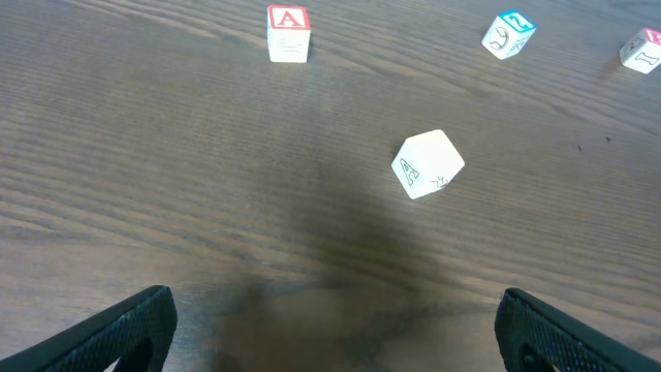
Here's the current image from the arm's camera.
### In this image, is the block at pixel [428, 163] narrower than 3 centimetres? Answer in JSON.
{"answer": false}

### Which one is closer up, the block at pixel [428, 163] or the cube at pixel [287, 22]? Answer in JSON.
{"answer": "block"}

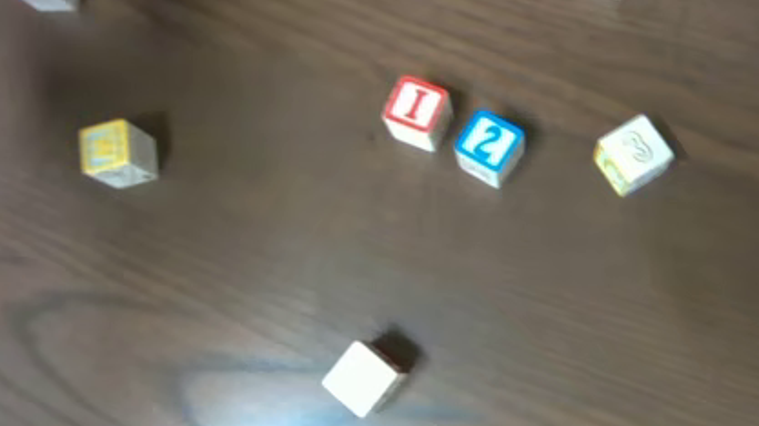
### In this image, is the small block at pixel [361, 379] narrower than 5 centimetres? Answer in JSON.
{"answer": true}

